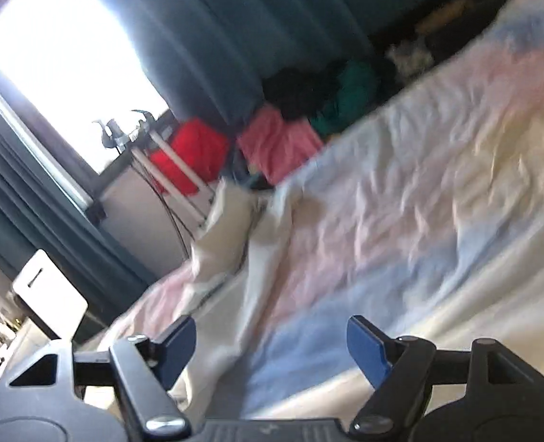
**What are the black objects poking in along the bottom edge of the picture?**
Parts of the gripper

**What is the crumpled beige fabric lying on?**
The crumpled beige fabric is lying on a bed covered with a pale, multicoloured sheet.

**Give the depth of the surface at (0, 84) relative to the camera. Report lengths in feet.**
4.9 feet

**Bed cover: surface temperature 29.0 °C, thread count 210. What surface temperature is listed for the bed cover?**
29.0 °C

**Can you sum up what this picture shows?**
A black gripper is held over a bed with a soft pastel cover and a bunched-up beige cloth, with red and dark items in the blurry background.

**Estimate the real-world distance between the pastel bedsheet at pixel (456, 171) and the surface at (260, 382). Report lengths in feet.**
1.3 feet

